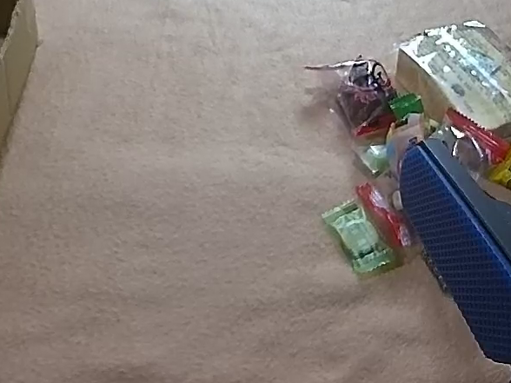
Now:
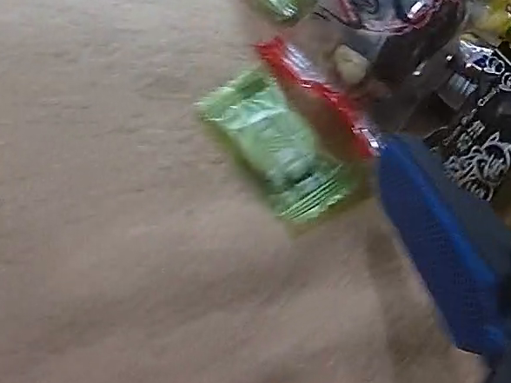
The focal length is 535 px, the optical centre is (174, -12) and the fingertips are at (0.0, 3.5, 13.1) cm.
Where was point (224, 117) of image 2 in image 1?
[334, 222]
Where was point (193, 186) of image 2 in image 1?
[316, 254]
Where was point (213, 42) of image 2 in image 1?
[334, 185]
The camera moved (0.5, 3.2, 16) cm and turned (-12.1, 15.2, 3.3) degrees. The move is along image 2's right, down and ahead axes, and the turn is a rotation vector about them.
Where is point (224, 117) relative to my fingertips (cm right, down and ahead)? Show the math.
Match in image 1: (334, 222)
Lens distortion: too large to triangulate
Estimated depth ≈ 14.7 cm
Right of the camera = (x − centre x) × depth / focal length = (224 − 174) × 14.7 / 535 = 1.4 cm
Down from the camera = (y − centre y) × depth / focal length = (117 − (-12)) × 14.7 / 535 = 3.5 cm
Offset = (right, down, depth) − fingertips = (1.4, 3.5, 14.7) − (0.0, 3.5, 13.1) = (1.4, 0.0, 1.6) cm
Between the fingers? no
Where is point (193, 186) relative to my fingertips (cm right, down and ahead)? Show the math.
Match in image 1: (316, 254)
Lens distortion: too large to triangulate
Estimated depth ≈ 13.2 cm
Right of the camera ≈ 0.5 cm
Down from the camera ≈ 5.1 cm
Offset = (right, down, depth) − fingertips = (0.5, 5.1, 13.2) − (0.0, 3.5, 13.1) = (0.5, 1.6, 0.1) cm
Between the fingers? maybe
